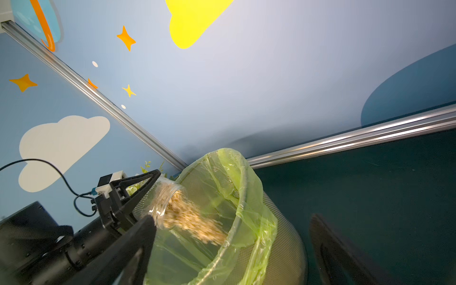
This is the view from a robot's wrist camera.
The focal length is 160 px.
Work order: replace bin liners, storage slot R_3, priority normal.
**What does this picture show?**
A black robotic arm or gripper tips a clear container of small tan pieces into a bin lined with a yellow-green bag, in front of a light blue wall decorated with clouds and stars.

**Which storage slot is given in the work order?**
The storage slot is R_3.

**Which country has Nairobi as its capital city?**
Nairobi is the capital of Kenya.

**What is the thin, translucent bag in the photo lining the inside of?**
The bag is inside a bin.

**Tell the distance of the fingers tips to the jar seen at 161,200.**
21.8 cm.

